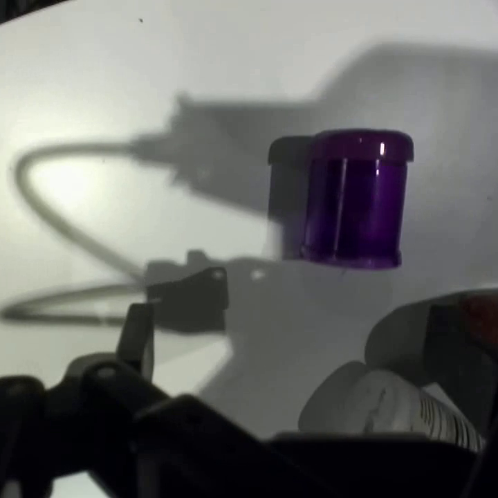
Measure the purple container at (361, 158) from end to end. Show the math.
Actual size ≈ 6.0 cm
Edge pixels: (351, 267), (364, 129)
Apparent size = √((364 - 351)² + (267 - 129)²) = 139 px
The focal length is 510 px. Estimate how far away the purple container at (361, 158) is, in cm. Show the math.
Distance from the camera = focal length · actual size / apparent size = 510 · 6.0 / 139 = 22.0 cm
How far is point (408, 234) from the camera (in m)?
0.267
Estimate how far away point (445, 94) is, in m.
0.256
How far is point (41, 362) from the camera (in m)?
0.264
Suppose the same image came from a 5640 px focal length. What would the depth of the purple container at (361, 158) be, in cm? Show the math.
Distance from the camera = focal length · actual size / apparent size = 5640 · 6.0 / 139 = 243.5 cm
